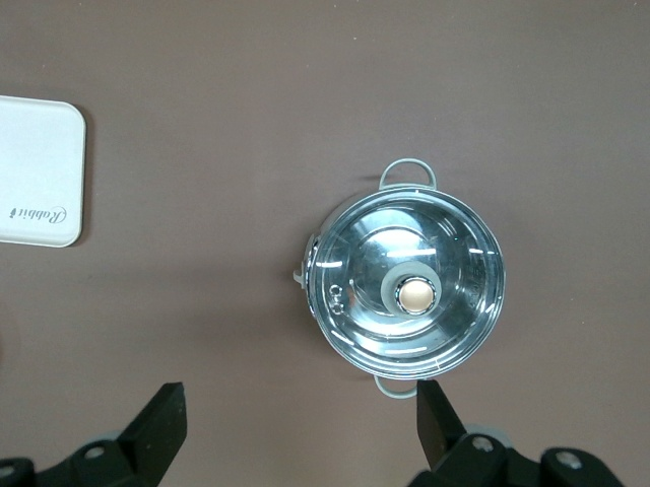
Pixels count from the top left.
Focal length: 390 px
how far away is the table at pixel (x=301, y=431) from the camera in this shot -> The camera is separated from the table at pixel (x=301, y=431) by 64.0 centimetres.
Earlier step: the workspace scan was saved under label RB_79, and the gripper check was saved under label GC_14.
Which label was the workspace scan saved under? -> The workspace scan was saved under label RB_79.
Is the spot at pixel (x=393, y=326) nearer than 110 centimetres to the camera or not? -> Yes.
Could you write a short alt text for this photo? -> A lidded pot with two loop handles sits on a brown surface, with a white object at the left edge and black gripper fingers at the bottom.
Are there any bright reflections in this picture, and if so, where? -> Yes, bright white reflections show on the shiny lid of the pot.
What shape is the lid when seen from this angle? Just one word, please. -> Round
